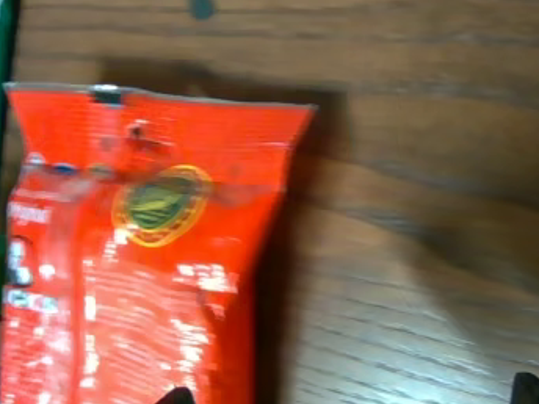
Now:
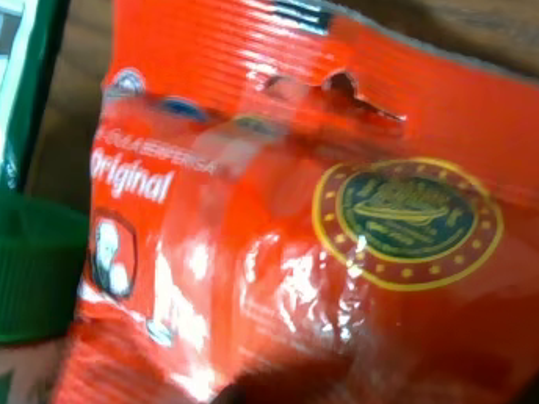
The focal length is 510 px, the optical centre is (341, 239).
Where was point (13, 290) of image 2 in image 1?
out of view
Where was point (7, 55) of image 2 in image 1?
out of view
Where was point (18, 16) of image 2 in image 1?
out of view
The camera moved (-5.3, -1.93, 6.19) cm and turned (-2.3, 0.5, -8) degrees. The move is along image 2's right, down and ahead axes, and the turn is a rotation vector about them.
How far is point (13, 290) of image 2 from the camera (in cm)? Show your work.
In image 1: out of view, so can't triangulate
Depth ≈ 10.6 cm
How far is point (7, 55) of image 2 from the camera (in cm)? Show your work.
In image 1: out of view, so can't triangulate
Depth ≈ 15.5 cm
